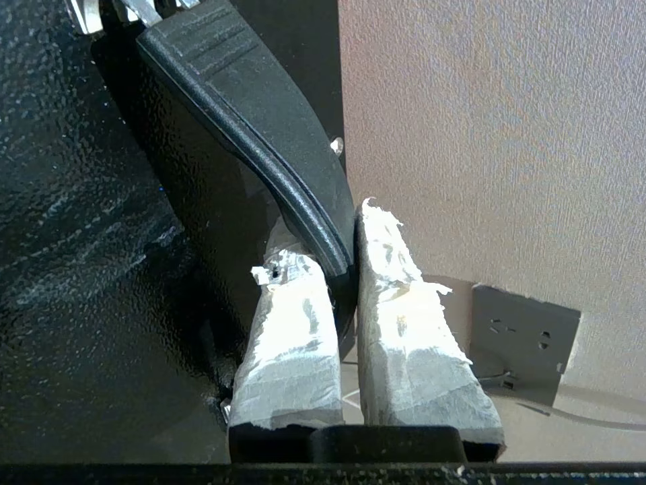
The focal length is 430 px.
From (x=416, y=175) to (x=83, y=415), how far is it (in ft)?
1.074

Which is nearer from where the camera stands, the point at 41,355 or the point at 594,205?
the point at 41,355

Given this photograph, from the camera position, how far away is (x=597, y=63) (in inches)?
10.51

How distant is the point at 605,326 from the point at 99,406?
0.405m

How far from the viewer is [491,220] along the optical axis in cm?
37.5

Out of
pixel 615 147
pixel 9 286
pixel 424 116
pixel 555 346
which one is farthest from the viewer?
pixel 555 346

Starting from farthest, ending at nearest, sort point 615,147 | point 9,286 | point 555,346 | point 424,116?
point 555,346 → point 424,116 → point 615,147 → point 9,286

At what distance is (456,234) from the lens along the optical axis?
40.3 cm

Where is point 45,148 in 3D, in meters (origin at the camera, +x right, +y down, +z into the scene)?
(-0.060, -0.020, 0.090)

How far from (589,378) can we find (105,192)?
1.545 ft

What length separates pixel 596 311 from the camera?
14.77 inches

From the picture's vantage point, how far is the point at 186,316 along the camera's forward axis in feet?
0.438

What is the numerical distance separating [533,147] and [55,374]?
32.3 centimetres

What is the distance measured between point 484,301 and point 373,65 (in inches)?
9.85

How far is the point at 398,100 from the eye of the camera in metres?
0.345

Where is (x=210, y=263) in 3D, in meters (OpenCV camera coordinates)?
(-0.037, 0.007, 0.138)

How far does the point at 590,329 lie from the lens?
1.276 feet

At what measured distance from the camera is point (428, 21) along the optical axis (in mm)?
295

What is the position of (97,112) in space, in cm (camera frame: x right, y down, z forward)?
(-5.3, -3.0, 9.8)

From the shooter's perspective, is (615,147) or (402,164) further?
(402,164)

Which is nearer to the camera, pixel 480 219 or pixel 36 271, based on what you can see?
pixel 36 271

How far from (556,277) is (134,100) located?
37.3 cm

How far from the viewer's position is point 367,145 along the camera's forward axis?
1.268ft
